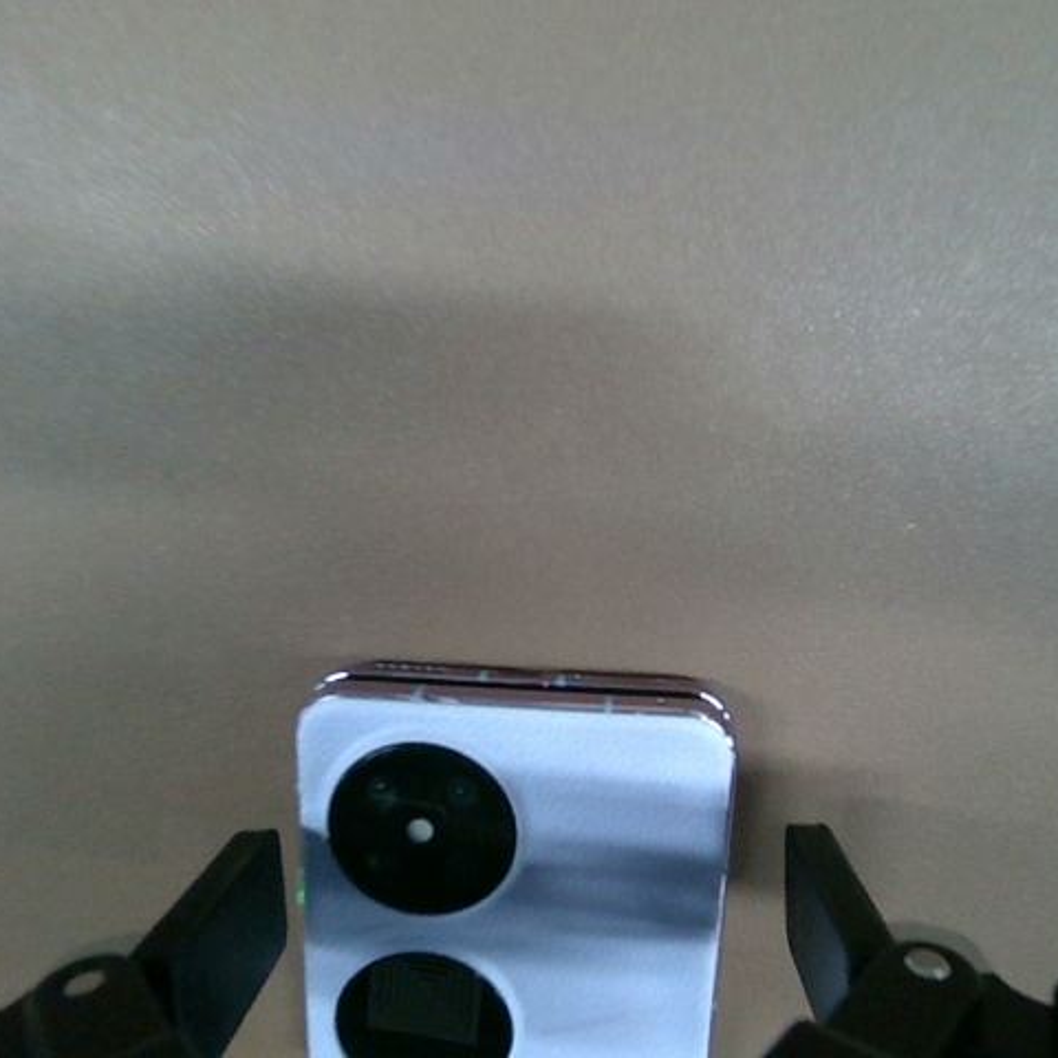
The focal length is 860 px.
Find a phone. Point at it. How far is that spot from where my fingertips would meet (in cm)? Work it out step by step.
Where the fingertips would meet: pixel (535, 843), depth ≈ 16.4 cm
Phone: pixel (514, 827), depth ≈ 14.4 cm
Ahead = object depth − fingertip depth = 14.4 − 16.4 = -2.0 cm
Right of the fingertips ≈ -0.2 cm
Down from the fingertips ≈ -1.0 cm
Straight-line distance = √(ahead² + right² + down²) = √((-2.0)² + (-0.2)² + (-1.0)²) = 2.2 cm
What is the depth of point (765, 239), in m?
0.135
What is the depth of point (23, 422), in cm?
14.6
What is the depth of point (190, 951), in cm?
11.5
